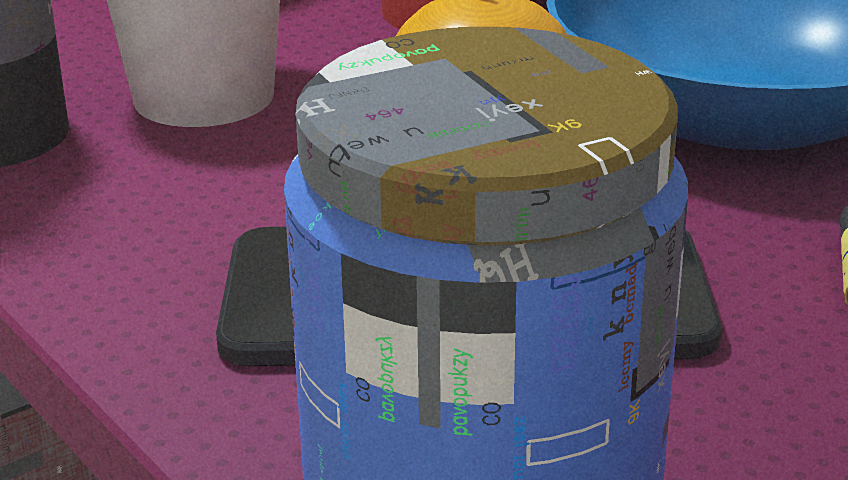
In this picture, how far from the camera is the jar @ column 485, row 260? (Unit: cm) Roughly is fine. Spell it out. twenty-nine centimetres
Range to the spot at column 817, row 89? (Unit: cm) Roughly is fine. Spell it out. fifty centimetres
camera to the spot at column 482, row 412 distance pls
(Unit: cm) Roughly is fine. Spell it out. thirty centimetres
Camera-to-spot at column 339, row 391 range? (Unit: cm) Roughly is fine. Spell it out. thirty-two centimetres
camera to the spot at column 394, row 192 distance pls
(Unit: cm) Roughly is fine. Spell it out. twenty-nine centimetres
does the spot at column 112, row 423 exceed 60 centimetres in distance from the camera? no
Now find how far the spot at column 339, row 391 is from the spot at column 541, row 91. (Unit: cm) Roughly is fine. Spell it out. eight centimetres
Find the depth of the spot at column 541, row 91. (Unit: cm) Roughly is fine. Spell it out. thirty-two centimetres
